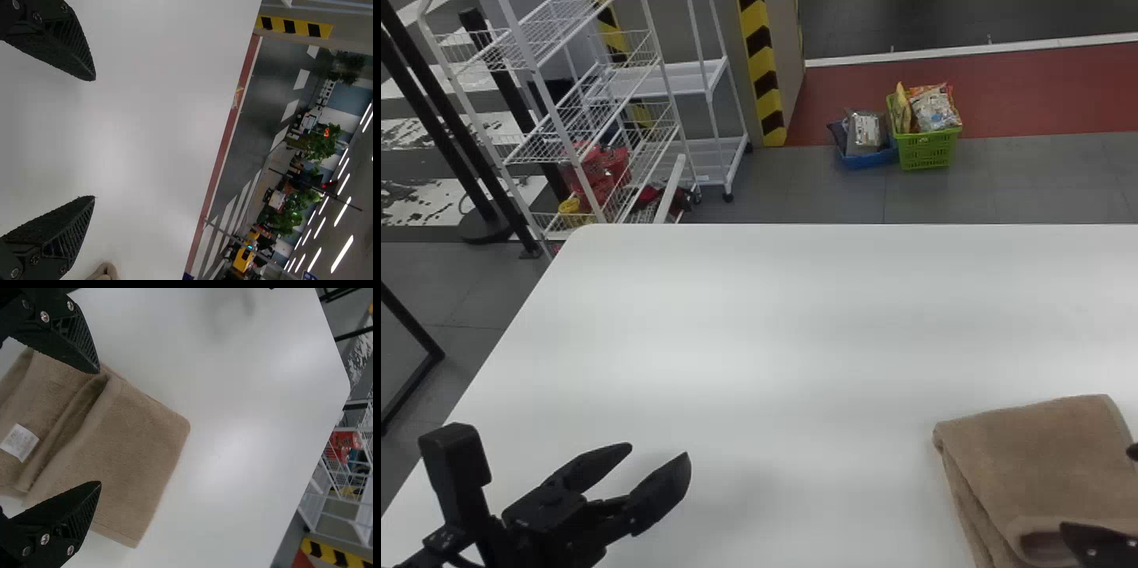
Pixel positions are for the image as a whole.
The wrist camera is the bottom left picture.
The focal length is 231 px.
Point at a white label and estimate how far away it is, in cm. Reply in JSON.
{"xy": [20, 442], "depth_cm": 23.7}
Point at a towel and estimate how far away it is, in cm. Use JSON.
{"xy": [137, 457], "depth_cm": 28.4}
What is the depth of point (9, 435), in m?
0.232
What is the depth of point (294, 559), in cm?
197.1
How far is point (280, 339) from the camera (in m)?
0.551
